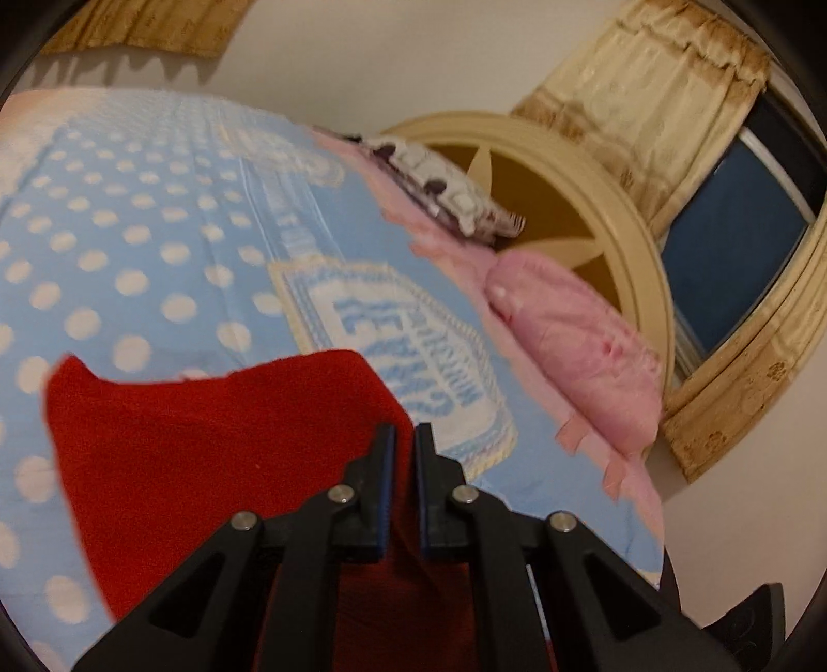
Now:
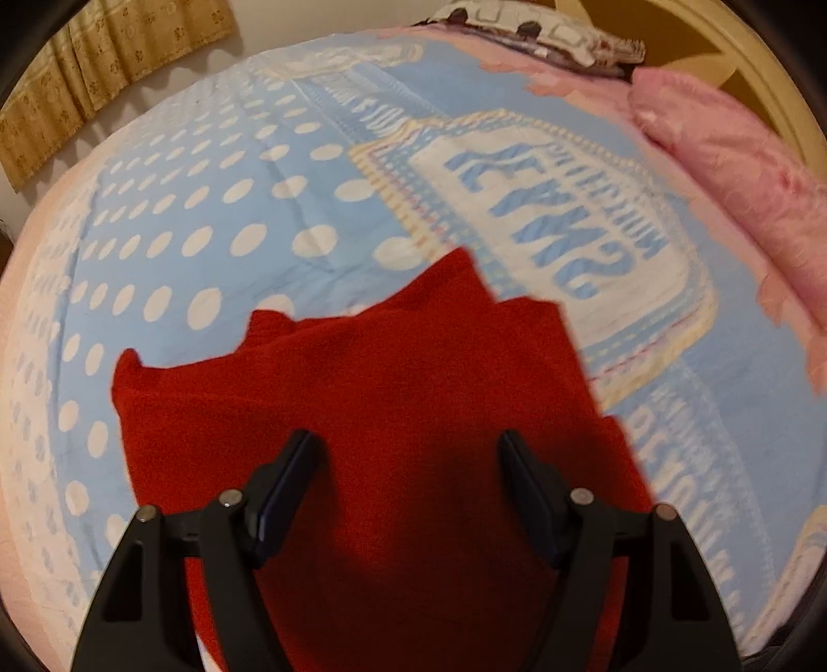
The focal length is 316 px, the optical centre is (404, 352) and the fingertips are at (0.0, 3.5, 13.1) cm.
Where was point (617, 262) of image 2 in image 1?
[441, 406]
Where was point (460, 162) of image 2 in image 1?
[345, 305]
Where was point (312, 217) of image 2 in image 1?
[234, 314]
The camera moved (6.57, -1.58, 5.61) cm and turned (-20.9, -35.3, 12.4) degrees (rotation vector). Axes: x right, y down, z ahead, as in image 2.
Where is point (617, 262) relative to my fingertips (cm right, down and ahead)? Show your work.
Same point in image 1: (441, 406)
Lens distortion: too large to triangulate
Depth by eye ≈ 19.6 cm
Right of the camera ≈ 16.4 cm
Down from the camera ≈ -6.9 cm
From the fingertips = (right, down, depth) − fingertips = (16.4, -6.9, 19.6) − (0.0, 3.5, 13.1) = (16.4, -10.4, 6.5) cm
Would closing now pinch that exact spot? no
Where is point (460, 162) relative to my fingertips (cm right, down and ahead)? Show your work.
Same point in image 1: (345, 305)
Lens distortion: too large to triangulate
Depth by eye ≈ 23.5 cm
Right of the camera ≈ 4.9 cm
Down from the camera ≈ -16.5 cm
From the fingertips = (right, down, depth) − fingertips = (4.9, -16.5, 23.5) − (0.0, 3.5, 13.1) = (4.9, -20.0, 10.4) cm
Would closing now pinch that exact spot? no
